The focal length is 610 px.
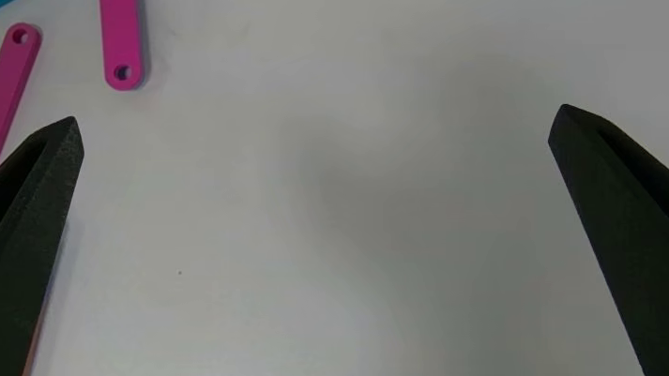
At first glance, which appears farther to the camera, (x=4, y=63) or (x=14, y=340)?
(x=4, y=63)

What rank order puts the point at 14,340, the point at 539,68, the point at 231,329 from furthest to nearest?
the point at 539,68
the point at 231,329
the point at 14,340

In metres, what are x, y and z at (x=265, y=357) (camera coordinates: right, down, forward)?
(-0.034, 0.082, 0.296)

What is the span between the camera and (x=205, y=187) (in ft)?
1.020

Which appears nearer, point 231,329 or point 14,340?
point 14,340

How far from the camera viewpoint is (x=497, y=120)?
0.317 m

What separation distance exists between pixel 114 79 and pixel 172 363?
148mm

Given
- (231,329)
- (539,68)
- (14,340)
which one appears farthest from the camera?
(539,68)

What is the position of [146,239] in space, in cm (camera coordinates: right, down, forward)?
(-9.6, 2.6, 30.6)

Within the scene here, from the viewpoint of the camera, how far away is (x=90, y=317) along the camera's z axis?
300 millimetres

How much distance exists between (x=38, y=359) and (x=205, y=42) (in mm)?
185

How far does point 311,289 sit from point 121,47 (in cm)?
16.0

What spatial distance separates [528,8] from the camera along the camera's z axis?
12.88 inches

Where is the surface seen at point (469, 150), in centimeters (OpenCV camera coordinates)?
(6.7, -1.9, 31.4)

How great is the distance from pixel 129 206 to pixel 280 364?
0.110 metres

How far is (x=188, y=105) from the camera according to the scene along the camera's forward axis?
1.045ft

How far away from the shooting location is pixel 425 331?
299mm

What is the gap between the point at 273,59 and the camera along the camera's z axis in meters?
0.323

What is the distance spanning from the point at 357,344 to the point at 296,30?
0.540ft

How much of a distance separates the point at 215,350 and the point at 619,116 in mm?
231

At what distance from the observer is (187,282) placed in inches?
11.91

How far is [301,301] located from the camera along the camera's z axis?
30.1 cm
